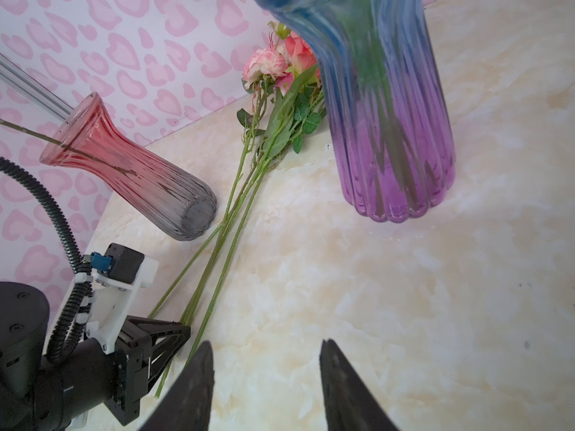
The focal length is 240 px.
Operator: In the actual world, the point at (x=484, y=161) is how far from the point at (x=356, y=202), in cm? Roughly is fine. Say it as you would aloud.
Robot: Thirteen centimetres.
Operator: how far is the point at (x=272, y=389) from the point at (x=286, y=61) in real life
[cm] Roughly is fine. Say it as you would aloud.
Robot: Forty-two centimetres.
Operator: Could you estimate how far the point at (x=286, y=61) is from the camera, in cm? Roughly is fine. Say it as you would aloud.
Robot: Thirty-eight centimetres.
Operator: Is the point at (x=422, y=149) farther from the camera than the point at (x=272, y=389), or is it the other way around?
Robot: The point at (x=272, y=389).
Operator: How far off is the point at (x=128, y=37) from whoever took this picture, in cm? Roughly is fine. Say it as you would aloud.
Robot: Forty-eight centimetres.
